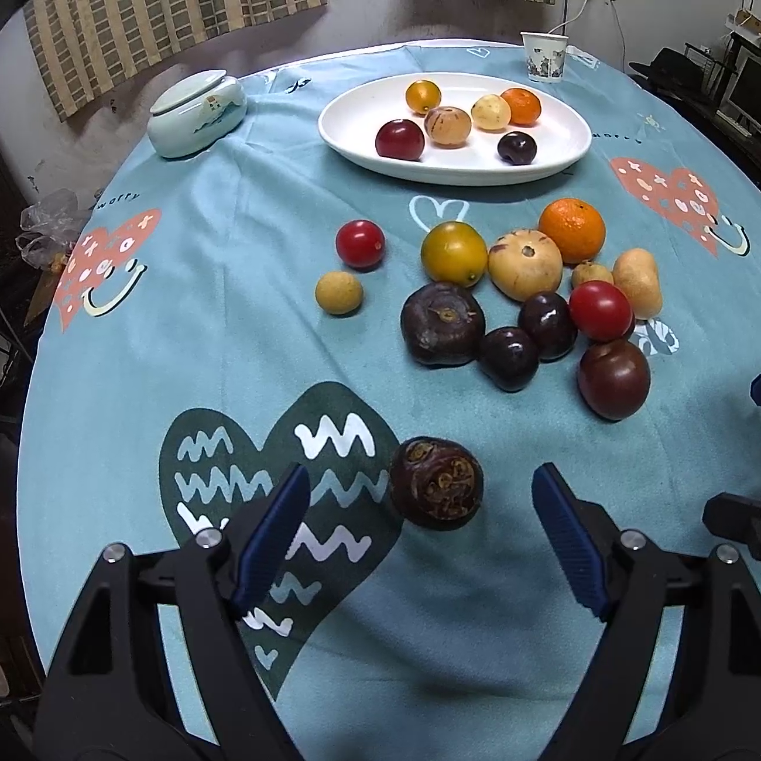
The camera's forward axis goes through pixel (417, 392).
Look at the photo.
**Where in 3D space is the lidded pale jar, relative to the camera? Use the camera axes x right, y up, z forward and give the answer in mm.**
(-252, 288, 268)

